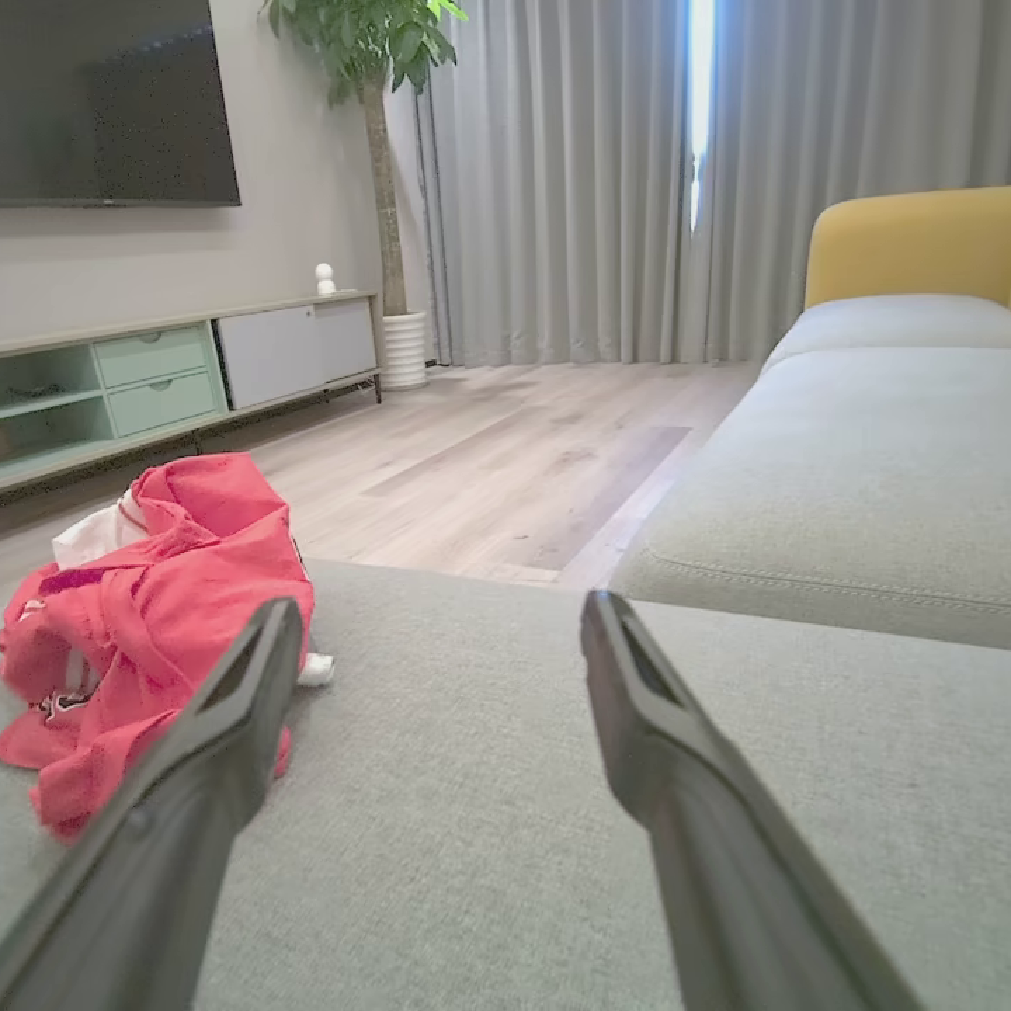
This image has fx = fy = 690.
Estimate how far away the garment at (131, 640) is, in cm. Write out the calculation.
Real size ≈ 16.6 cm
Edge pixels: (24, 706), (295, 540)
Size in pixels = √((295 - 24)² + (706 - 540)²) = 318 px
Distance = focal length × real size / size in pixels = 690 × 16.6 / 318 = 36.0 cm
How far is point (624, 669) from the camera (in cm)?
9.0
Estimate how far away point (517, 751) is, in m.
0.297
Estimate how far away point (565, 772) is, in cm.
28.2
